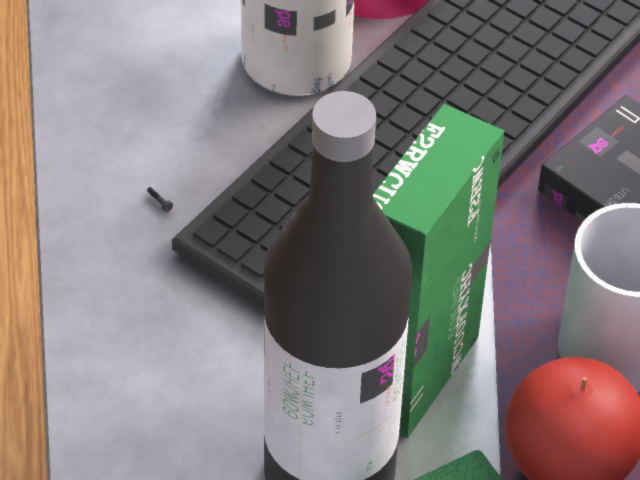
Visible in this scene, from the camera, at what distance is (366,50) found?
4.856 ft

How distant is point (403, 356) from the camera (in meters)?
1.161

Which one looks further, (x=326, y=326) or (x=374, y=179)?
(x=374, y=179)

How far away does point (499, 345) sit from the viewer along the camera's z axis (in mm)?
1322

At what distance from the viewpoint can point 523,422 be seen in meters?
1.217

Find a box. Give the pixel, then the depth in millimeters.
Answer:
(443, 246), 1173 millimeters

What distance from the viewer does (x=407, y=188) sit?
115.4cm

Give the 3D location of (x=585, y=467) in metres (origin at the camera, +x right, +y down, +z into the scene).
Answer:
(0.146, 0.125, 1.205)

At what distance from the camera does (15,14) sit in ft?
7.949

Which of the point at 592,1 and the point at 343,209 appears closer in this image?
the point at 343,209

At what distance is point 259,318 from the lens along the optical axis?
1.333 m

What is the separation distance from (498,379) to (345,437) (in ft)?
0.533

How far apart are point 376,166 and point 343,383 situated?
285 mm

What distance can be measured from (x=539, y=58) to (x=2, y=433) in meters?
0.818

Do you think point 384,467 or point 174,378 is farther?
point 174,378

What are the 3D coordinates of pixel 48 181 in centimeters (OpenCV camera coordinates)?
(-17.4, -3.7, 140.0)

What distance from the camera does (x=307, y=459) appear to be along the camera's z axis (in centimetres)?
119.4

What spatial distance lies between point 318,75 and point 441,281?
27.9 cm
